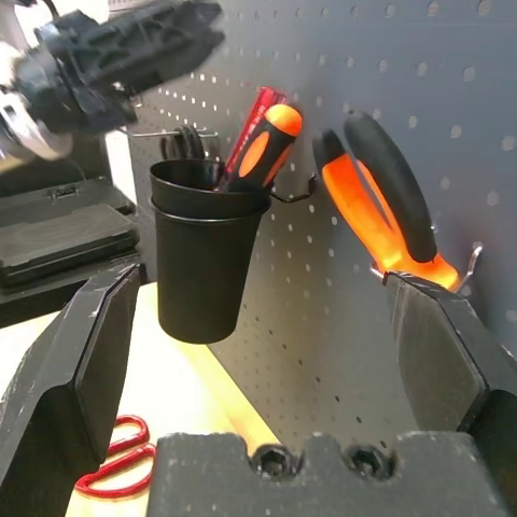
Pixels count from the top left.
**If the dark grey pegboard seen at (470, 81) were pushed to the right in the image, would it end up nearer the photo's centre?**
no

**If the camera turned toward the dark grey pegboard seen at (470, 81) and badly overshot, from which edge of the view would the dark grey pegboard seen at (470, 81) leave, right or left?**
left

